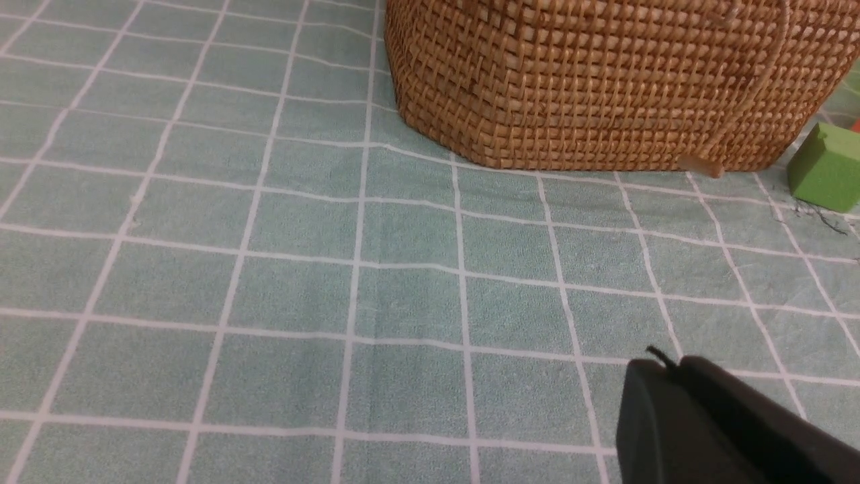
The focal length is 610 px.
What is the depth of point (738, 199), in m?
0.359
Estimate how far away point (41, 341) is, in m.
0.210
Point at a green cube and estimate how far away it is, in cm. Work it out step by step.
Location: (825, 162)
Edge pixels: (817, 205), (839, 128)
Apparent span = √((839 − 817)² + (205 − 128)²) = 80 px
Real span ≈ 4.7 cm
Depth = focal length × real span / apparent span = 610 × 4.7 / 80 = 35.8 cm
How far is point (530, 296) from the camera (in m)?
0.272
